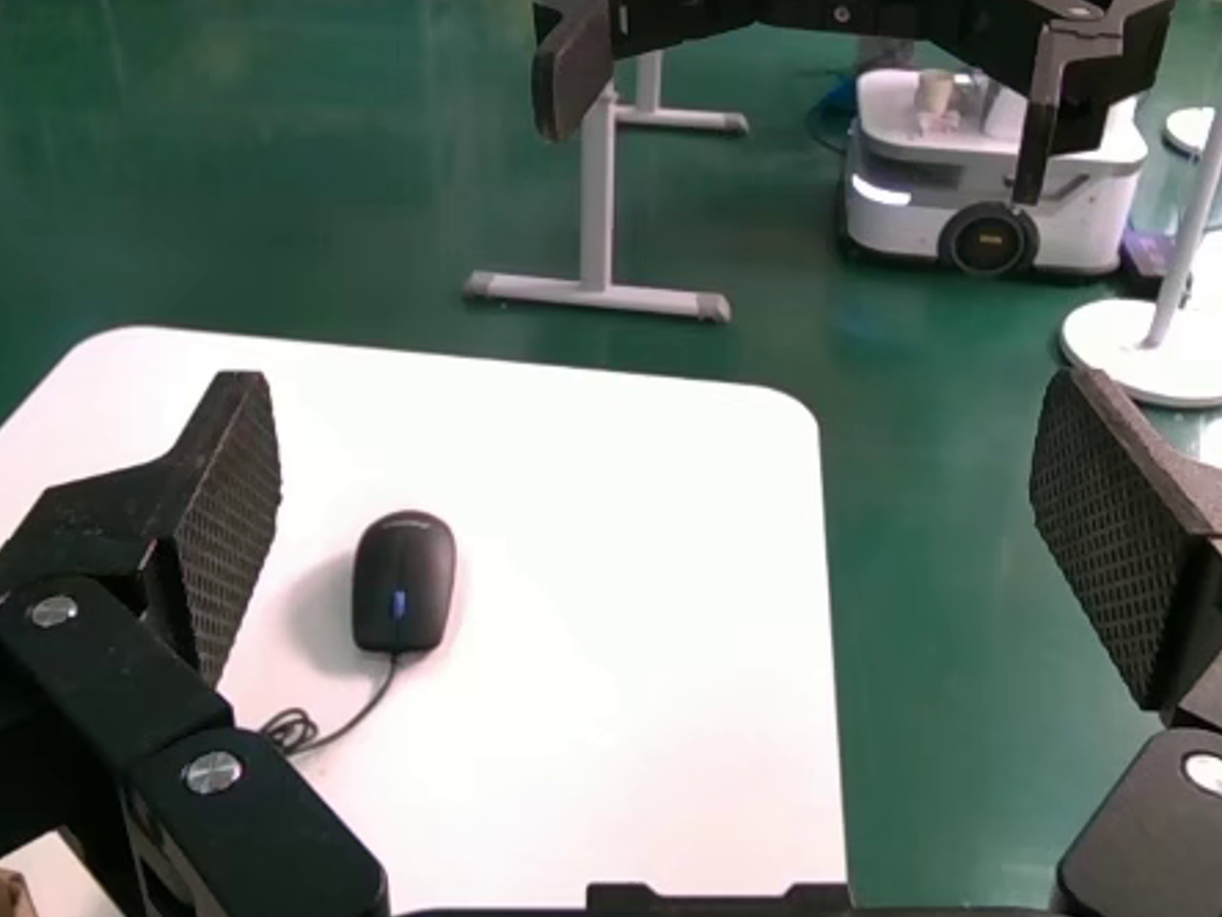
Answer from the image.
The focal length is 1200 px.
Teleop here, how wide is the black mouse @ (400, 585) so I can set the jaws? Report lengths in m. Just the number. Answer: 0.059
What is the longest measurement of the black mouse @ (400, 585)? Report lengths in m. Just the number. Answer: 0.084
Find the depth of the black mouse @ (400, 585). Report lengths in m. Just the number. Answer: 0.711
